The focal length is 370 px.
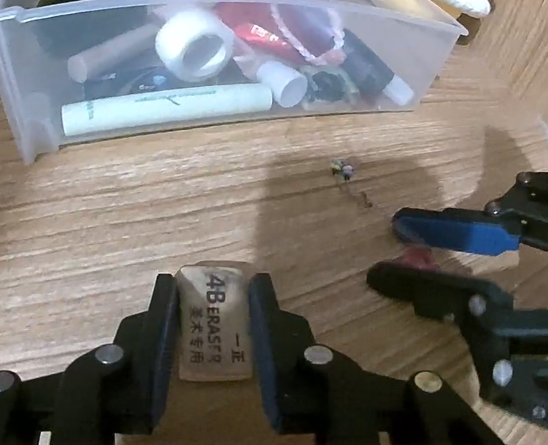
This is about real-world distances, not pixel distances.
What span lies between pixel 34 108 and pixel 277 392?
5.49 inches

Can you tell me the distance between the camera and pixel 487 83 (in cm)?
33.3

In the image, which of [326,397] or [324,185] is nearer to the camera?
[326,397]

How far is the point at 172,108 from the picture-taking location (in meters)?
0.161

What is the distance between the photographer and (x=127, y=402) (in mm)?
67

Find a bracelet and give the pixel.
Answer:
(304, 19)

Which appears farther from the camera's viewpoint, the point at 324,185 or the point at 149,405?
the point at 324,185

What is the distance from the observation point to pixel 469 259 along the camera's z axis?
178mm

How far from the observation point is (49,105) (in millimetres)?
125

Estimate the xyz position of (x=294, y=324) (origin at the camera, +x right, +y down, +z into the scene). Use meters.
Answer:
(0.006, 0.028, 0.097)

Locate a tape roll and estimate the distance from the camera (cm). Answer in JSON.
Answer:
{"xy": [195, 48], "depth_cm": 13.6}

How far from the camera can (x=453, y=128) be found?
24.9cm

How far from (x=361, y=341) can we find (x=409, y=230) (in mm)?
57

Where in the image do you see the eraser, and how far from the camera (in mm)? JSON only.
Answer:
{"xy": [214, 325], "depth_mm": 117}

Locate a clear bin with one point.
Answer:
(26,96)

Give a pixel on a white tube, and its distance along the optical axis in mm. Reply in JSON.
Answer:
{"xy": [165, 108], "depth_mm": 159}

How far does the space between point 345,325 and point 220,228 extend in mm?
66

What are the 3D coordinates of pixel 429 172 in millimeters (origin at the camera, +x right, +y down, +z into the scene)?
(97, -29, 210)

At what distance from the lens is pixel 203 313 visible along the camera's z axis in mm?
118

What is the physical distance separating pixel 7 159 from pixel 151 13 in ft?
0.331

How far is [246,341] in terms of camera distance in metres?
0.118
